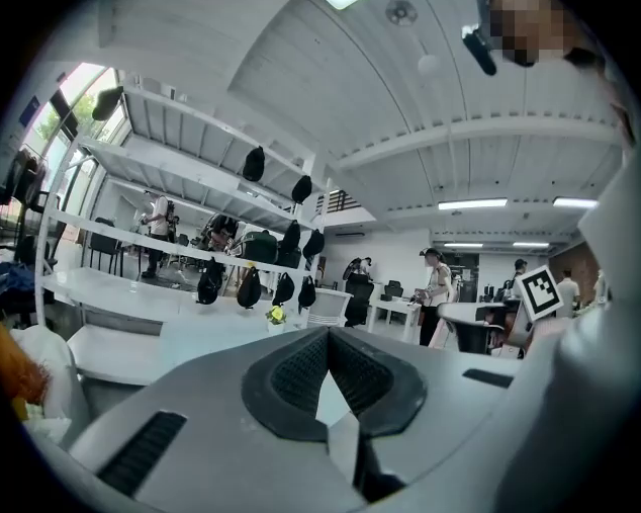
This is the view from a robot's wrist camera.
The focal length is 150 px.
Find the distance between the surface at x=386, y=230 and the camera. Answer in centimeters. Estimated at 468cm.
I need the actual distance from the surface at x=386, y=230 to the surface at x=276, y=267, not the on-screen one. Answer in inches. 175in
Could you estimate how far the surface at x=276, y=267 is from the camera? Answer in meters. 1.11m or so.
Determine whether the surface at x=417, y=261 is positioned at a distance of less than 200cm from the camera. no
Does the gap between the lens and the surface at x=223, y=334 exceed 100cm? no
